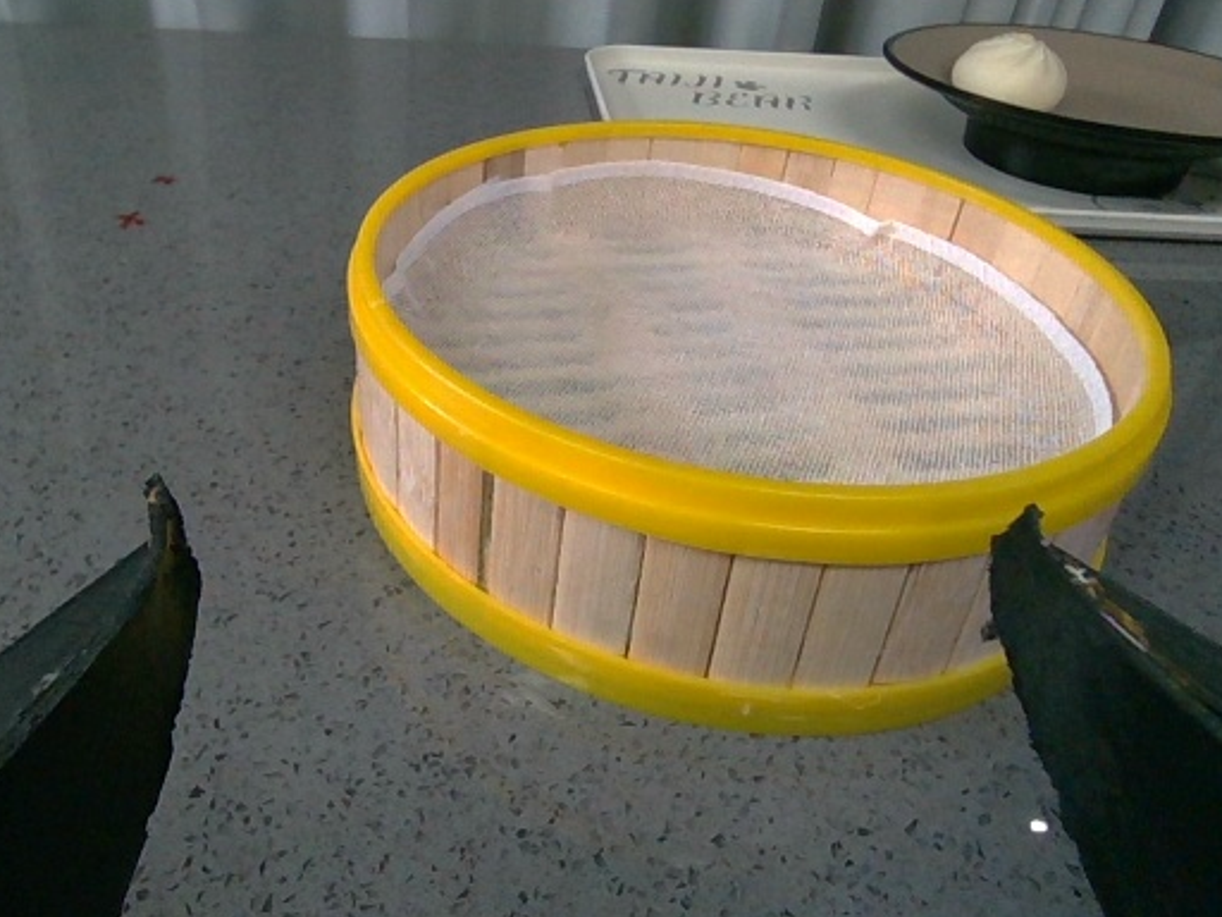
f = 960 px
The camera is 17.6cm above the work surface.
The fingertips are 10.5cm off the work surface.
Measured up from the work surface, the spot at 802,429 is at 2.7cm.
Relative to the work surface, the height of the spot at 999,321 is 3.6cm.
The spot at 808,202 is 4.6cm above the work surface.
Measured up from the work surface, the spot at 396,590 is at 0.0cm.
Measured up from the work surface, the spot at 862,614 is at 3.7cm.
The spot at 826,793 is 0.0cm above the work surface.
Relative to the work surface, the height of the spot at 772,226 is 3.7cm.
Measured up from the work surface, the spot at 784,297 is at 2.9cm.
